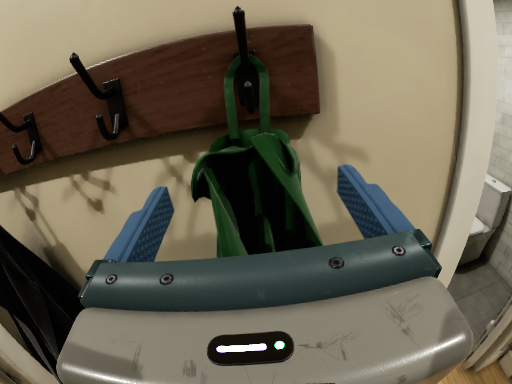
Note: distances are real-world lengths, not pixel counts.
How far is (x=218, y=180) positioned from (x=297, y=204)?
0.076m

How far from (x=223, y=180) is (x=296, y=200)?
74 mm

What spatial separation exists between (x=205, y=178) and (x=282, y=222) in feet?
0.469

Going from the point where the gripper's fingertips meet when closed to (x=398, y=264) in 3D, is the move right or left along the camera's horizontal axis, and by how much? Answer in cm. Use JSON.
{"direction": "right", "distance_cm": 4.3}

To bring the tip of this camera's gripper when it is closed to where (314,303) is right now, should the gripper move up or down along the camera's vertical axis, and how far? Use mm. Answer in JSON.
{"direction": "down", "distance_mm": 30}

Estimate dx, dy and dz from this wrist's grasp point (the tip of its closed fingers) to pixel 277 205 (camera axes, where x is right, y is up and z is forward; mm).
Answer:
(22, -15, 74)

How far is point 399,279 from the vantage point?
0.060m

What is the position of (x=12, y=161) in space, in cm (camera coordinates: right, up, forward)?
(-37.6, 4.7, 26.5)

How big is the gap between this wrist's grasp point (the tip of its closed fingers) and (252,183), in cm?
5.6

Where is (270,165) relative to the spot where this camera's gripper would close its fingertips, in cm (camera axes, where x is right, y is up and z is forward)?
(1.2, 1.7, 2.0)

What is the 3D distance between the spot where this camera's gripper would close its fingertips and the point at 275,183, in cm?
6.6

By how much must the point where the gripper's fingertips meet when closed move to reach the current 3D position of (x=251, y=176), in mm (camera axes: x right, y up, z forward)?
(-2, 11, 54)

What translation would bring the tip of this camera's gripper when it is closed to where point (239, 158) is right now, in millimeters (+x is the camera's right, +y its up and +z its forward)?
(-13, 27, 58)

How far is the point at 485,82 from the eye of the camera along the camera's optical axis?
238 mm

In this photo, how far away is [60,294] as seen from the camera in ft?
1.270

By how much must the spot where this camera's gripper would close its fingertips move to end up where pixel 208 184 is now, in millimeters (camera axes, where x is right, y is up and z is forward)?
(-31, 3, 12)

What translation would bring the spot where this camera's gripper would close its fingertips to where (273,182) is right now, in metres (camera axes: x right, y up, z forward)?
(0.017, 0.006, 0.063)

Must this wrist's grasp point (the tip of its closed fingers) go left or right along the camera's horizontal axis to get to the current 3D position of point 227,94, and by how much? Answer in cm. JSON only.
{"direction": "left", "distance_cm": 2.2}

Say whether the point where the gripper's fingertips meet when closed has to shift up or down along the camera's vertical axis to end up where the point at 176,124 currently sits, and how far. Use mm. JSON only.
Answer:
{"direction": "up", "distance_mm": 71}

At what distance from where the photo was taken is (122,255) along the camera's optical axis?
0.101 metres
